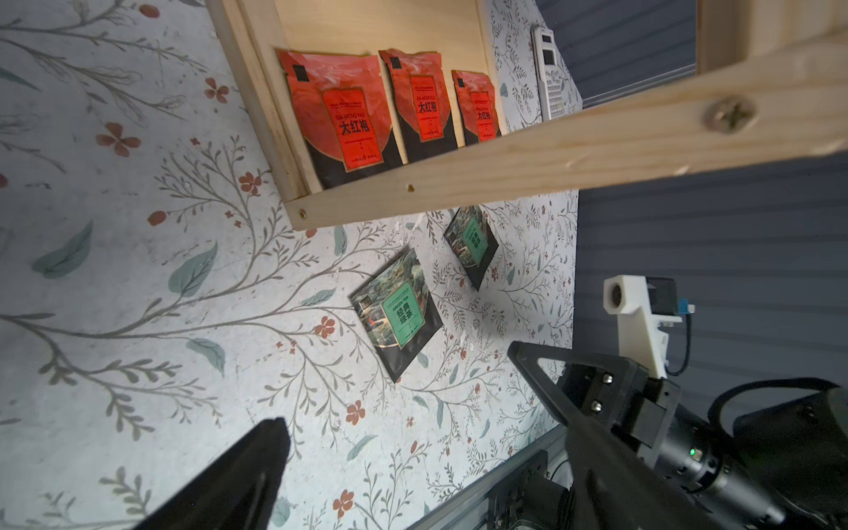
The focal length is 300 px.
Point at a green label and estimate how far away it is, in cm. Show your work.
Position in the image: (399, 306)
Endpoints: (393, 291), (414, 335)
Apparent size = sqrt((414 - 393)**2 + (335 - 291)**2) = 49 px
Physical size ~ 4.7 cm
Depth = focal length * physical size / apparent size = 300 * 4.7 / 49 = 28.8 cm
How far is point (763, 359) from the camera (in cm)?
52.6
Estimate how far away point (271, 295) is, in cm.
19.4
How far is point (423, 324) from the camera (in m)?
0.295
